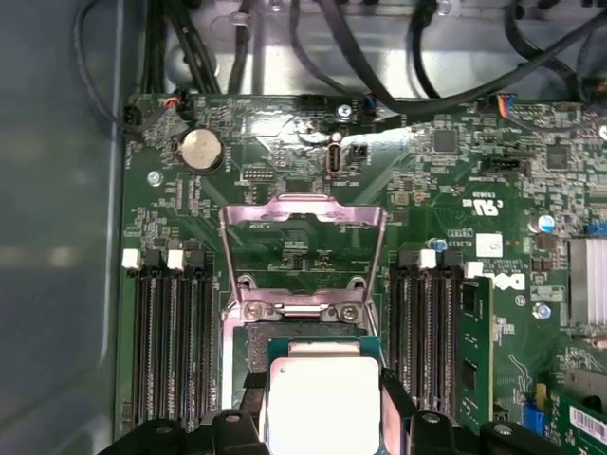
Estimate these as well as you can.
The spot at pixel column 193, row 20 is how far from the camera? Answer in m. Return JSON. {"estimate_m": 0.209}
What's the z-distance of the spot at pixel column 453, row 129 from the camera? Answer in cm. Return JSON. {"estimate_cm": 19.1}
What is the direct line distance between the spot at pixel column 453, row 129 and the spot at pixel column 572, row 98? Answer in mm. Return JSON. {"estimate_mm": 68}
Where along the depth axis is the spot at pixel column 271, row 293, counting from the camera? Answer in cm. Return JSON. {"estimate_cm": 18.2}
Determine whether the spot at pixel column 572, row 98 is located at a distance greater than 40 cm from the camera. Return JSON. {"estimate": false}
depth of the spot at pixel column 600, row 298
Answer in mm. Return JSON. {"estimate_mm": 179}
